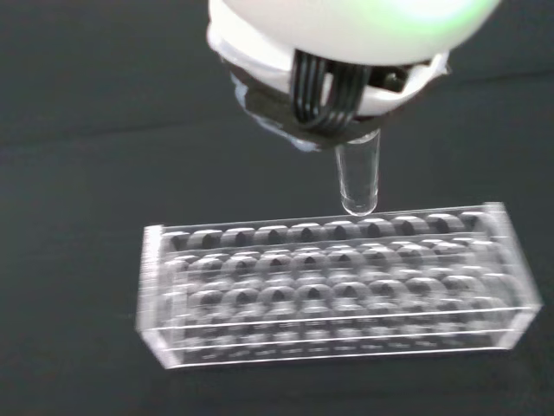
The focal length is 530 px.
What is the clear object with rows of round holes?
A test tube rack
Who is nearer to the camera, point (x=272, y=225) or point (x=87, y=102)?
point (x=272, y=225)
Straight-line distance, the rack located at (x=338, y=287) to point (x=77, y=210), in millimetres? Digits only.
252
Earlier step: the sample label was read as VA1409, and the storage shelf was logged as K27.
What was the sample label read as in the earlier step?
The sample label was read as VA1409.
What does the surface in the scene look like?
A plain, dark surface
Depth of point (x=500, y=81) from the viewer, in millimetres? Digits only.
549
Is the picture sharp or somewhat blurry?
Somewhat blurry
Please determine whether point (x=3, y=17) is closer to the camera than the rack located at (x=338, y=287). (Y/N)
N.
